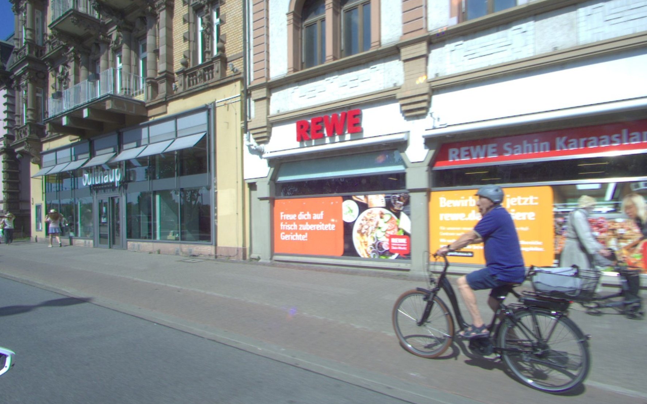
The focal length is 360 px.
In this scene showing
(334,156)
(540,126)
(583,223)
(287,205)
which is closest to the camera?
(583,223)

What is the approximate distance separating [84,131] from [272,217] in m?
12.3

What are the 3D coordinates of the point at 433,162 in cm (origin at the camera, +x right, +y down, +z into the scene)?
(245, -84, 795)

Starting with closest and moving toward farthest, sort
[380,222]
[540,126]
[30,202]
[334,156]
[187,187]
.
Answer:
[540,126] < [380,222] < [334,156] < [187,187] < [30,202]

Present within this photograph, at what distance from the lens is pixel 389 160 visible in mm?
8657

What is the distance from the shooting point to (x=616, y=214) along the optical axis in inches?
242

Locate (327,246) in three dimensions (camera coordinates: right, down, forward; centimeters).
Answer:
(12, 115, 961)

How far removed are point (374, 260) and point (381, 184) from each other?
8.72 m

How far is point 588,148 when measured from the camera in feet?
20.9

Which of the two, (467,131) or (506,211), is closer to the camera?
(506,211)

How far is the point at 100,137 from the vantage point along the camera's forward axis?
16026mm

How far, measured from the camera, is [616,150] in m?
6.17

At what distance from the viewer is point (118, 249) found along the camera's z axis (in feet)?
47.4

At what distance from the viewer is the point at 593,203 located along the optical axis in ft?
17.0

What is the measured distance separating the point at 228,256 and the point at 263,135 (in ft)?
12.6

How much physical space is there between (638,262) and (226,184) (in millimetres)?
10304

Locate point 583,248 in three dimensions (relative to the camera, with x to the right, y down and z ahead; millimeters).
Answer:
(3741, 649, 5060)

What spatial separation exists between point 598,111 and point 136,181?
15.0 m

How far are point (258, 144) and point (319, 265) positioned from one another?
12.5 ft

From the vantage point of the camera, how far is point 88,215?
59.3 ft

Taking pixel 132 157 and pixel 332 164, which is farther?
pixel 132 157

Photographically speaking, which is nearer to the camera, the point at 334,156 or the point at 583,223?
the point at 583,223

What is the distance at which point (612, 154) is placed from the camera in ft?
20.3
